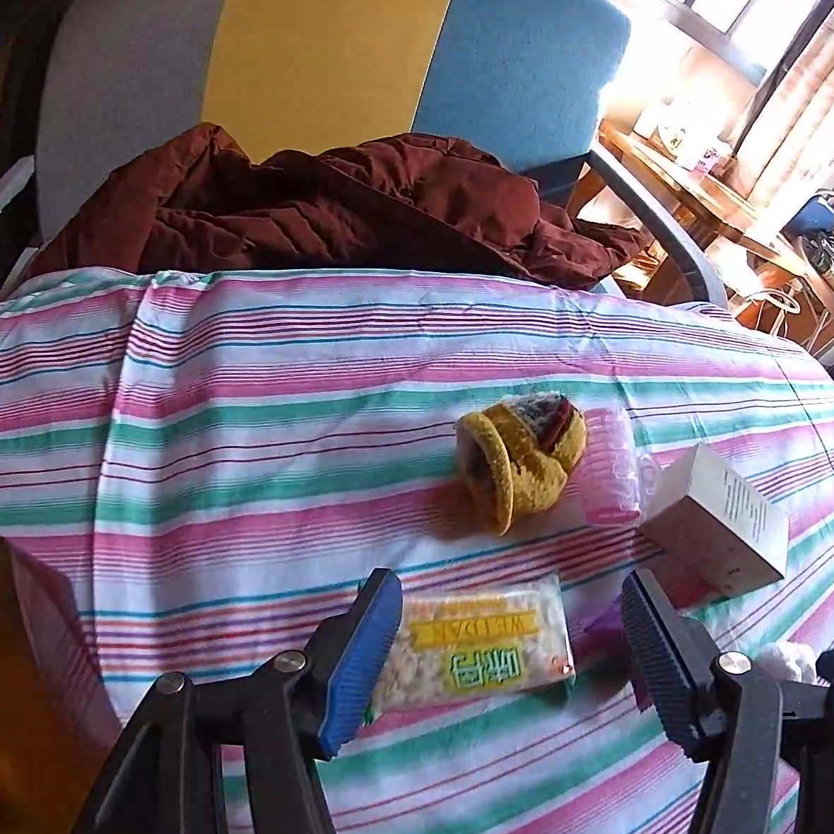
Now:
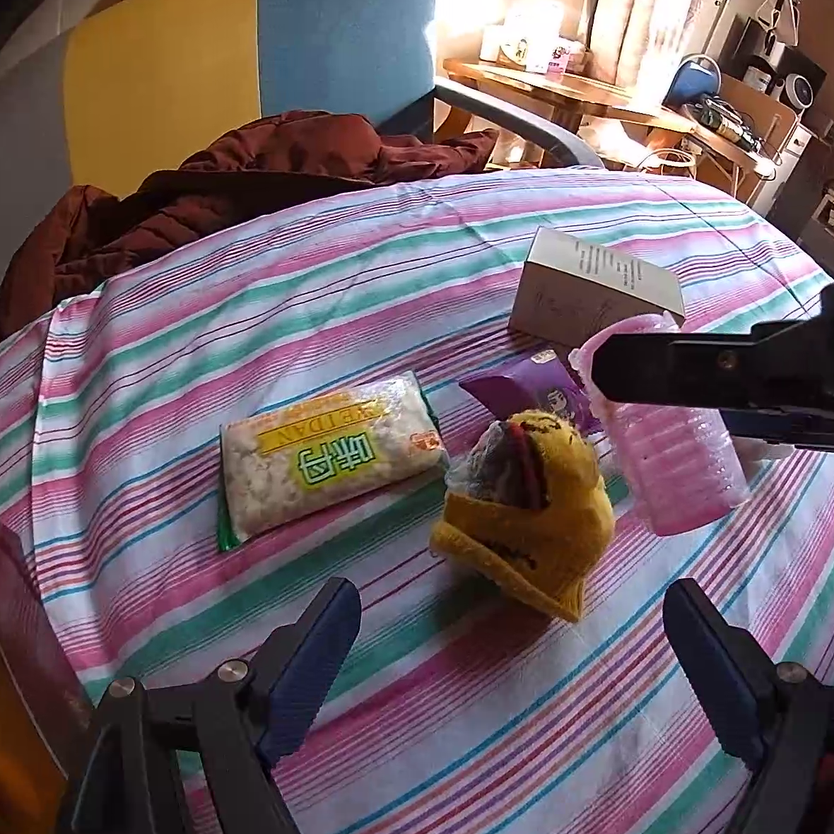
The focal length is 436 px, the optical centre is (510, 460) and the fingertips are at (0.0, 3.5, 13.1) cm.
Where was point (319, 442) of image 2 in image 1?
[473, 648]
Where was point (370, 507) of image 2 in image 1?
[494, 701]
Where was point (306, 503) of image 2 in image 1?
[448, 700]
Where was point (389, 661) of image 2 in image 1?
[482, 829]
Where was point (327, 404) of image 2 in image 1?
[483, 606]
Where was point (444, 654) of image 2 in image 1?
[529, 826]
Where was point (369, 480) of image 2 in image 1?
[508, 689]
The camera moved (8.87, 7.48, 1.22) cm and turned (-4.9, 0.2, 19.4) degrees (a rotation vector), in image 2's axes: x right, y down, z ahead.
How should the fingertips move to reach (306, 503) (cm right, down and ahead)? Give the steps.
In image 1: (448, 700)
Lens distortion: too large to triangulate
Depth ≈ 16.2 cm
Right of the camera ≈ -8.3 cm
Down from the camera ≈ 1.7 cm
Offset = (right, down, depth) - fingertips = (-8.3, 1.7, 16.2) - (0.0, 3.5, 13.1) = (-8.3, -1.8, 3.1) cm
Between the fingers? no
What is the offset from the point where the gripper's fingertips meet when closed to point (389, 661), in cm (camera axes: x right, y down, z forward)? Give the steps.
In image 1: (482, 829)
Lens distortion: too large to triangulate
Depth ≈ 14.9 cm
Right of the camera ≈ -4.6 cm
Down from the camera ≈ 7.6 cm
Offset = (right, down, depth) - fingertips = (-4.6, 7.6, 14.9) - (0.0, 3.5, 13.1) = (-4.6, 4.1, 1.8) cm
Between the fingers? no
